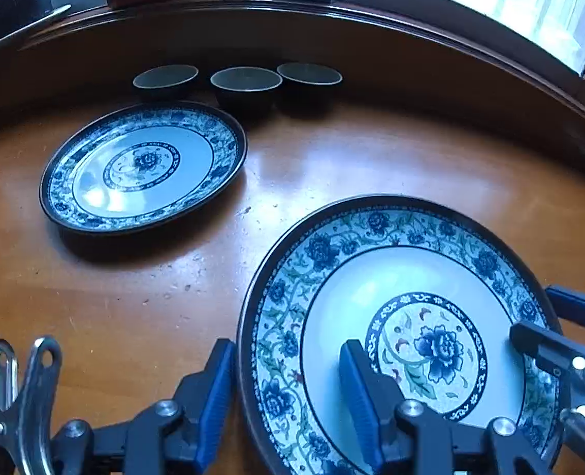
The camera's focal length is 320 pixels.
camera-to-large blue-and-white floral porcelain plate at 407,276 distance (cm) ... 16
